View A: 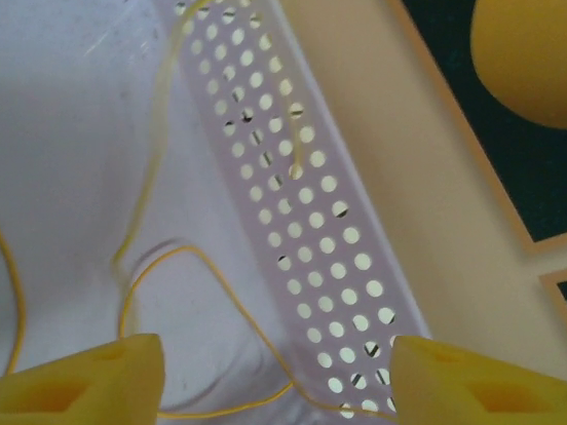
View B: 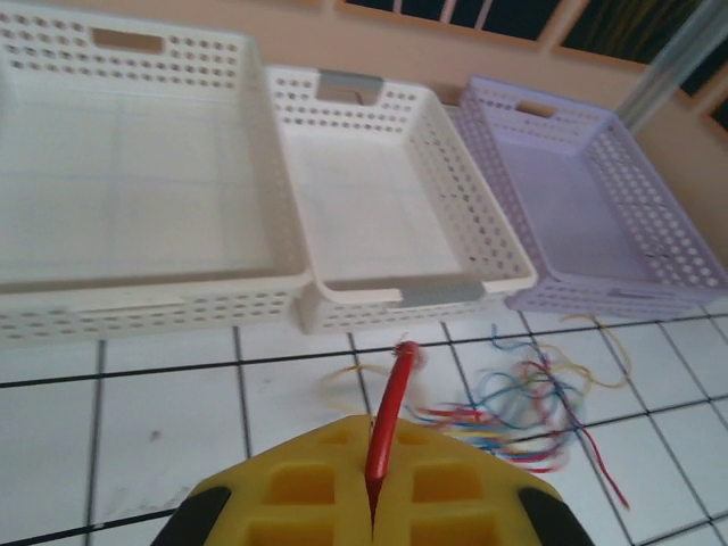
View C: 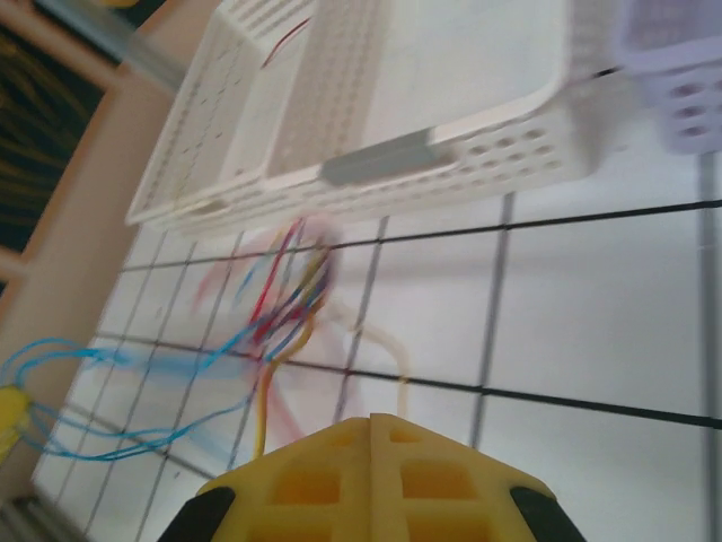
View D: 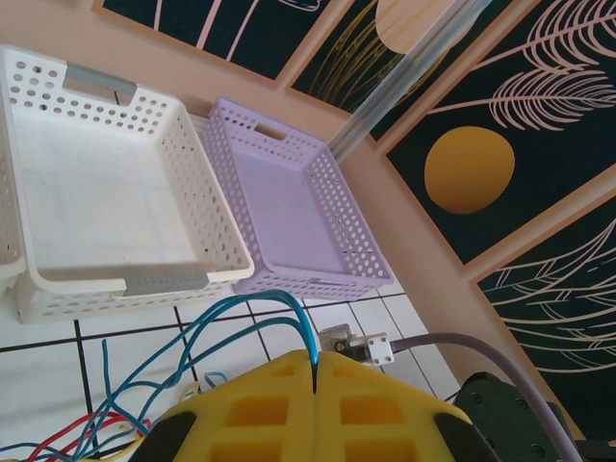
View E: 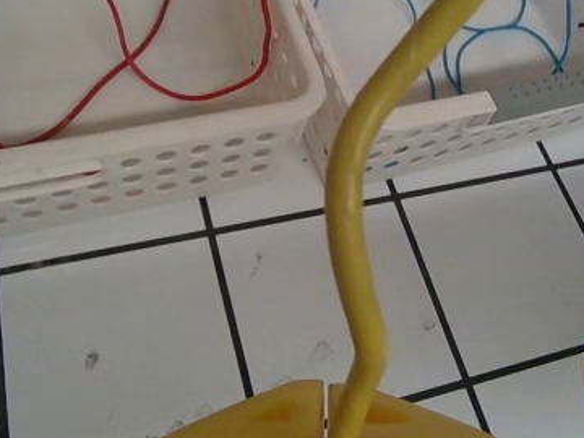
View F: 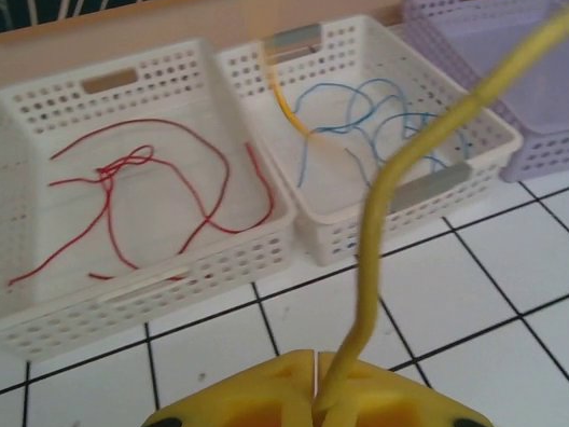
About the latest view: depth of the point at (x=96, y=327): 35 centimeters.
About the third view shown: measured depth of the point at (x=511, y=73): 31 centimeters.
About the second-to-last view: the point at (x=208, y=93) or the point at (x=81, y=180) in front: The point at (x=81, y=180).
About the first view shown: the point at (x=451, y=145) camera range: 38 centimeters.
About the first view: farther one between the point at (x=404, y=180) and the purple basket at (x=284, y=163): The point at (x=404, y=180).
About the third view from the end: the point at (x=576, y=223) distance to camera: 64 centimeters.
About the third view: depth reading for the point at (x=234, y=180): 35 centimeters.
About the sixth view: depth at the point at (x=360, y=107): 54 centimeters.
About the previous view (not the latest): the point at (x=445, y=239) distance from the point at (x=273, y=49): 13 centimeters.
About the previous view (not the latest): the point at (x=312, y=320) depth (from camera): 30 centimeters.
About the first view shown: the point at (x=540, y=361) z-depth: 40 centimeters.
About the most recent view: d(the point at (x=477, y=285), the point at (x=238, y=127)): 29 centimeters.
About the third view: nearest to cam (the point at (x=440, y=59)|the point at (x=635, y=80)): The point at (x=635, y=80).
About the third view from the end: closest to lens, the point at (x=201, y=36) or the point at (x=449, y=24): The point at (x=201, y=36).
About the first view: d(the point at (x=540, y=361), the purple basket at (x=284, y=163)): 34 centimeters.
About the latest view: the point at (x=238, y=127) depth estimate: 47 centimeters.
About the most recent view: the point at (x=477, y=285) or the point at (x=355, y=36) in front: The point at (x=477, y=285).
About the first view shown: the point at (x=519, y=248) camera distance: 38 centimeters.
